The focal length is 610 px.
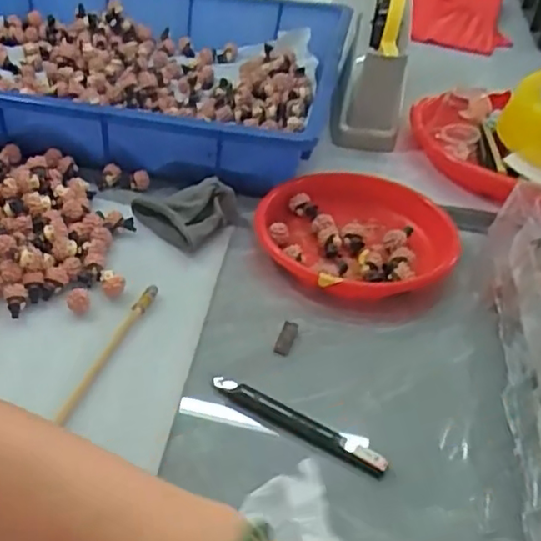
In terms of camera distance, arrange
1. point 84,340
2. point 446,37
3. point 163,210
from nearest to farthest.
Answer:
point 84,340
point 163,210
point 446,37

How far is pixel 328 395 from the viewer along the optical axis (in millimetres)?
483

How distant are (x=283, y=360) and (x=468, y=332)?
0.163m

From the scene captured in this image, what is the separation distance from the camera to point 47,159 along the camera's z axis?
653 mm

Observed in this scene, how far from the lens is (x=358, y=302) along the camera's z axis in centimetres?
58.2

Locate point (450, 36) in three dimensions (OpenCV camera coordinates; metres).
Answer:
(0.250, -0.337, 1.077)

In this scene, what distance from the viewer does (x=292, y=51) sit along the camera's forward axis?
852mm

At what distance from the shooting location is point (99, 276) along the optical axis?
0.524 metres

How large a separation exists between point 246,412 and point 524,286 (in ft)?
0.734

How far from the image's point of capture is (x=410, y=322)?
1.860ft

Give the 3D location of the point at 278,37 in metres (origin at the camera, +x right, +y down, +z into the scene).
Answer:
(-0.001, -0.297, 0.887)

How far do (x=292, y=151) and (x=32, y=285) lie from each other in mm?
292

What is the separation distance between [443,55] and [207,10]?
1.169ft

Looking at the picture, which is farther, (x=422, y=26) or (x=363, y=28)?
(x=422, y=26)

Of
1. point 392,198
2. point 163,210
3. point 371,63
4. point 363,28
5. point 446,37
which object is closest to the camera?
point 163,210

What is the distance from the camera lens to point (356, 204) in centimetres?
68.0

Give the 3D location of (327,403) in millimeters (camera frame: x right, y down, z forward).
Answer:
(41, 103, 477)

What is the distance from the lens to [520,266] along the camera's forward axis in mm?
520

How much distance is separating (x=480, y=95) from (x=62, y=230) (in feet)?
1.744

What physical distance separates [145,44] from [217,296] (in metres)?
0.509

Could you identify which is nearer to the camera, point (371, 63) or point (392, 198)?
point (392, 198)

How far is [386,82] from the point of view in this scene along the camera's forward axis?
2.509 feet
